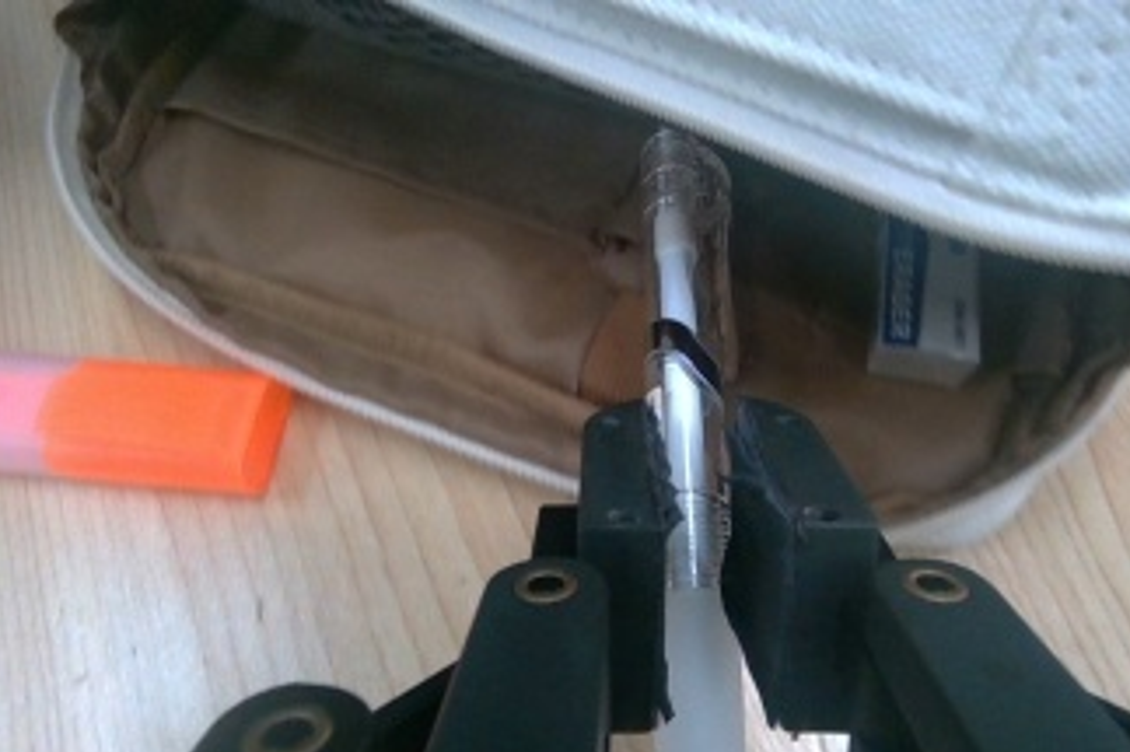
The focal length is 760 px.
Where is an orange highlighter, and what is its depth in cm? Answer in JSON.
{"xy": [138, 424], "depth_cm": 14.2}
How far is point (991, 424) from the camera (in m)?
0.143
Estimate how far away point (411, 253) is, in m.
0.159
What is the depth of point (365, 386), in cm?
14.8
